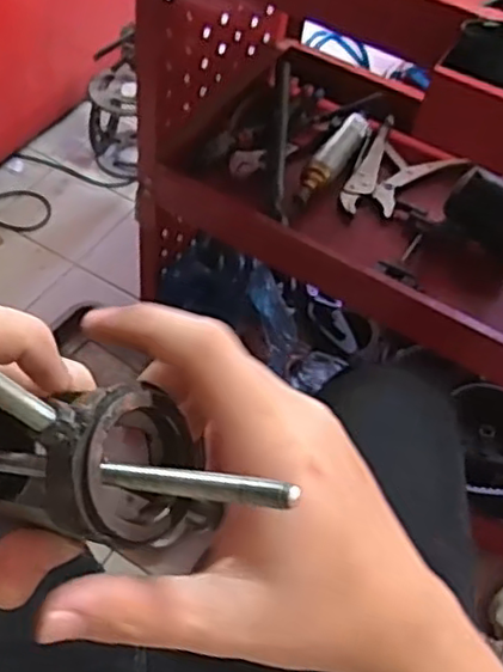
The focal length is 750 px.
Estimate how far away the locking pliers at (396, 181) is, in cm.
95.6
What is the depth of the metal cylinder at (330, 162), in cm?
95.9
